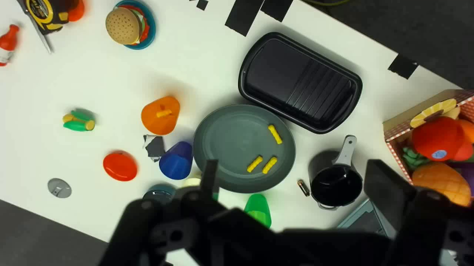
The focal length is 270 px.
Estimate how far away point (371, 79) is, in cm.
57.9
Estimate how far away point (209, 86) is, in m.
0.625
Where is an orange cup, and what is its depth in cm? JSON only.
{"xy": [160, 112], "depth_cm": 57.1}
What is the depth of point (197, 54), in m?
0.594
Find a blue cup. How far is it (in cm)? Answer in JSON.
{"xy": [176, 159], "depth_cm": 64.0}
